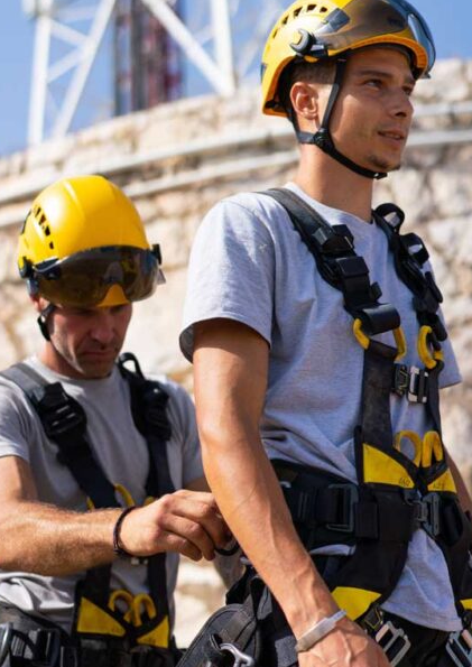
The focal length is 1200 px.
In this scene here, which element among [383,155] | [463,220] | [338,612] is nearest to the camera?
[338,612]

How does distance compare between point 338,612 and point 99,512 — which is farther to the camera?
point 99,512

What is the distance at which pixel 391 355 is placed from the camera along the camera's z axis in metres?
2.52

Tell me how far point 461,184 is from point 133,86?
9.16 meters

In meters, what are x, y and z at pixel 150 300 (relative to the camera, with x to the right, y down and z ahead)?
(-0.47, -0.18, 6.57)

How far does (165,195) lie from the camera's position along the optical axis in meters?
6.78

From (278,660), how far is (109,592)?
111cm

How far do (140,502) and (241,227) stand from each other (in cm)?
127

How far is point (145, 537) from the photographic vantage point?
101 inches

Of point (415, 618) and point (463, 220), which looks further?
point (463, 220)

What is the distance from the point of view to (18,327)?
6978mm

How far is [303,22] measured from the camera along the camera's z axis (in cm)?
279

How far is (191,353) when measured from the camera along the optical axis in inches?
98.6

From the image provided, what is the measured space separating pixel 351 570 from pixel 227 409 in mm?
390

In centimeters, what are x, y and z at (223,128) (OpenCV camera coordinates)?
(-7, -115, 671)

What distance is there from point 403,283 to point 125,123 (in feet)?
14.7

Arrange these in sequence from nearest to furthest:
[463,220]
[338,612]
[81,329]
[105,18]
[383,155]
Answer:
[338,612], [383,155], [81,329], [463,220], [105,18]

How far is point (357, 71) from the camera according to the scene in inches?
107

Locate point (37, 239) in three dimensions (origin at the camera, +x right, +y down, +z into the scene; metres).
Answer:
(-0.63, -0.30, 3.84)

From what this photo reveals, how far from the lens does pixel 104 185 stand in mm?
3991

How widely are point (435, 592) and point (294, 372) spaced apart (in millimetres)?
524

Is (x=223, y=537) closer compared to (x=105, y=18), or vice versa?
(x=223, y=537)

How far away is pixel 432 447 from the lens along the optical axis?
2583 millimetres
